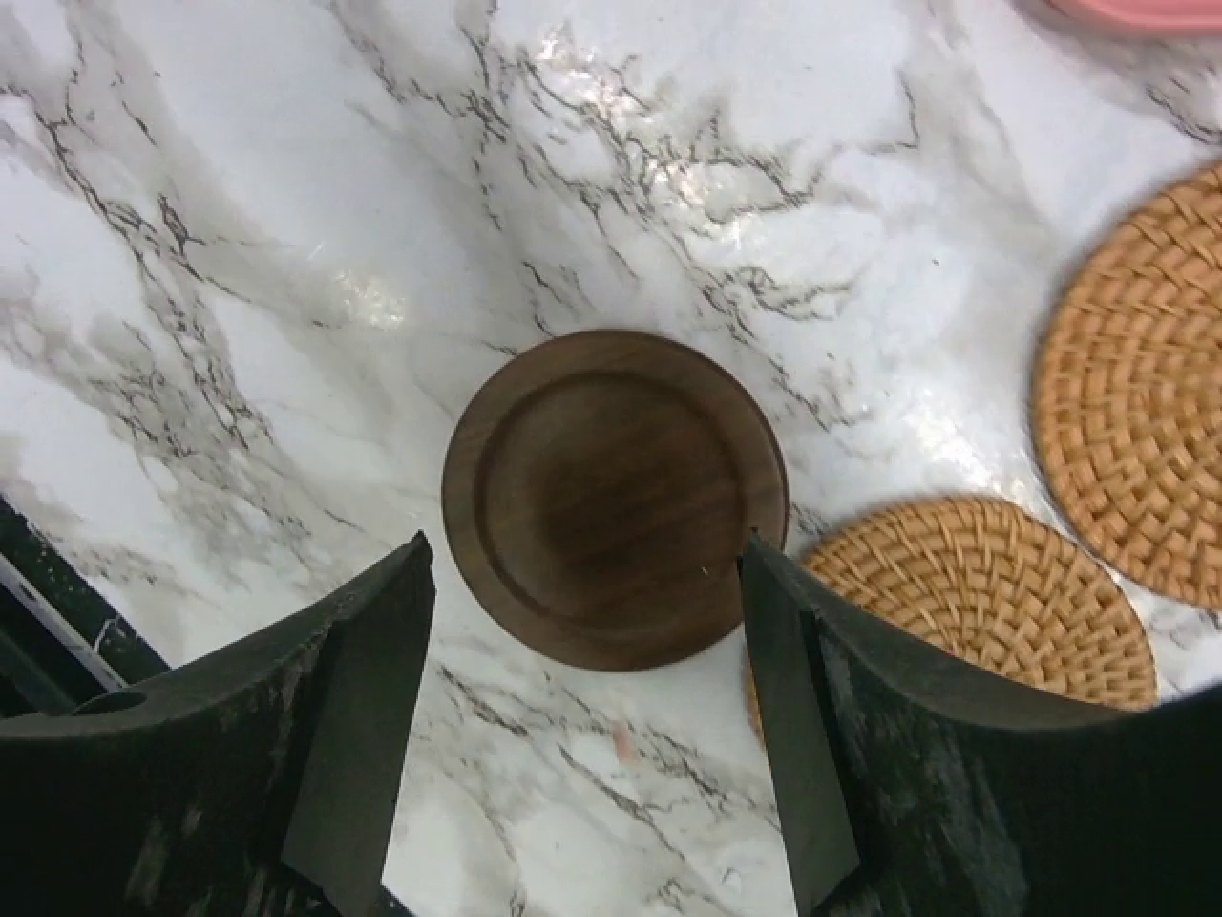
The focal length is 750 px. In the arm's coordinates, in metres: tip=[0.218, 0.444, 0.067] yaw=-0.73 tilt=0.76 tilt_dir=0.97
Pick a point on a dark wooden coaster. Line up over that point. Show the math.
Dark wooden coaster: at (613, 463)
Where the gripper would land: (615, 518)
Error right in the image ≈ 0.001 m
Error up in the image ≈ 0.014 m
Image right, in the arm's axes = (cos(yaw), sin(yaw)) = (cos(-0.73), sin(-0.73)) = (0.745, -0.667)
Image up, in the arm's axes = (-sin(yaw), cos(yaw)) = (0.667, 0.745)
Move = error right × image right + error up × image up = 0.001 × (0.745, -0.667) + 0.014 × (0.667, 0.745) = (0.010, 0.010) m
Goal = tip + move = (0.218, 0.444) + (0.010, 0.010) = (0.228, 0.454) m
Distance to move = √(0.010² + 0.010²) = 0.014 m
Already lined up (within 0.02 m)? 0.014 < 0.02, so yes
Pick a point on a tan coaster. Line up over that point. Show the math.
Tan coaster: at (1127, 400)
Where the gripper would land: (615, 518)
Error right in the image ≈ 0.123 m
Error up in the image ≈ 0.029 m
Image right, in the arm's axes = (cos(yaw), sin(yaw)) = (cos(-0.73), sin(-0.73)) = (0.745, -0.667)
Image up, in the arm's axes = (-sin(yaw), cos(yaw)) = (0.667, 0.745)
Move = error right × image right + error up × image up = 0.123 × (0.745, -0.667) + 0.029 × (0.667, 0.745) = (0.111, -0.060) m
Goal = tip + move = (0.218, 0.444) + (0.111, -0.060) = (0.329, 0.384) m
Distance to move = √(0.111² + (-0.060)²) = 0.126 m
Already lined up (within 0.02 m)? 0.126 ≥ 0.02, so no
